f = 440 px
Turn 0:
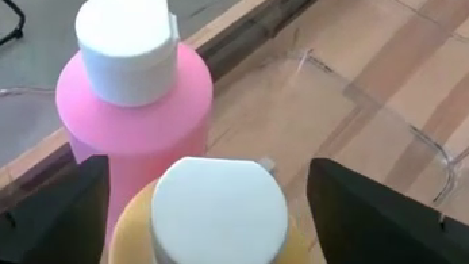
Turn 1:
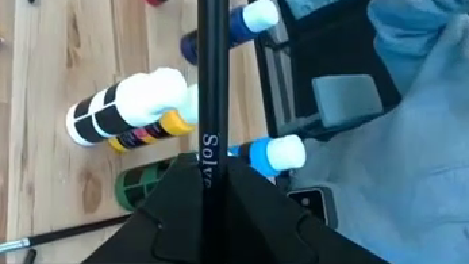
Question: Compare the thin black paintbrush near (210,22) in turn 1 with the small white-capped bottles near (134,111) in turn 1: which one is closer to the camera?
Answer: The thin black paintbrush

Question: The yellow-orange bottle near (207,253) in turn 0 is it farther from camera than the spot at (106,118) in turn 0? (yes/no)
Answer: No

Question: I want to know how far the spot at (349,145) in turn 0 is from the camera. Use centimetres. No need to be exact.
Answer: 30 centimeters

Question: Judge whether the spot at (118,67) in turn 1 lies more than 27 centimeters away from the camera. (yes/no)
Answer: Yes

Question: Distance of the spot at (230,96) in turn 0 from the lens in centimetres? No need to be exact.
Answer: 31 centimeters

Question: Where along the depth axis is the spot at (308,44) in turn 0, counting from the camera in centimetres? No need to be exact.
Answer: 35 centimeters

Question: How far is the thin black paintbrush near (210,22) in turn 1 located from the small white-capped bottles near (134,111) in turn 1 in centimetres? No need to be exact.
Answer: 20 centimeters

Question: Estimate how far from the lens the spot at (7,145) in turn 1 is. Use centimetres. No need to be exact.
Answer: 27 centimeters

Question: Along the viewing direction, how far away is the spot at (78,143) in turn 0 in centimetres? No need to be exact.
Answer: 13 centimeters

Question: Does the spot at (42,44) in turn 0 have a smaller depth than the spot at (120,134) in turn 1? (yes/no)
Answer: No

